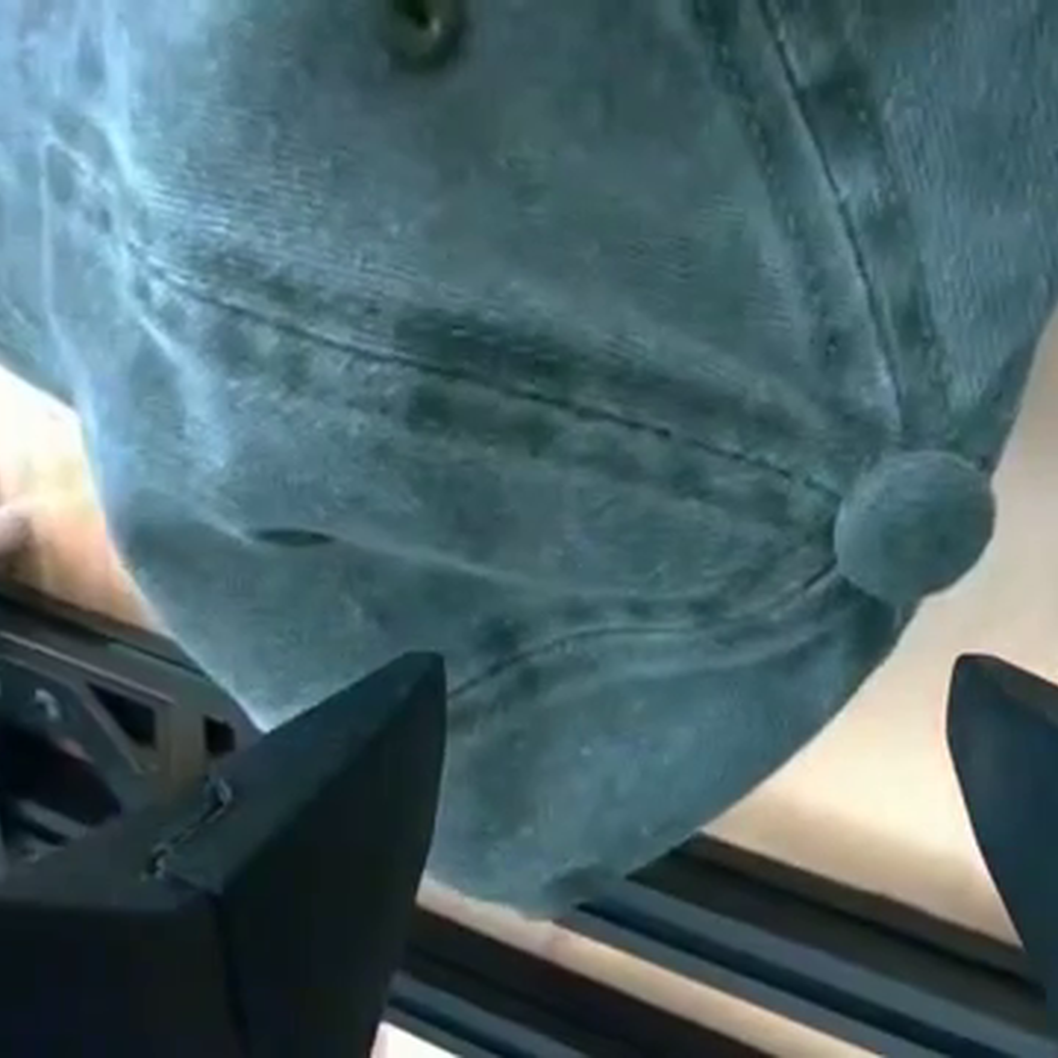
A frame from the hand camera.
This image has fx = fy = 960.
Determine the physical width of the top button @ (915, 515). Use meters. 0.016 m
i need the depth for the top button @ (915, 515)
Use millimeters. 93 mm
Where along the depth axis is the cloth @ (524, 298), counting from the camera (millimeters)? 98 mm
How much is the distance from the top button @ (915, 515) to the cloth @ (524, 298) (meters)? 0.045 m
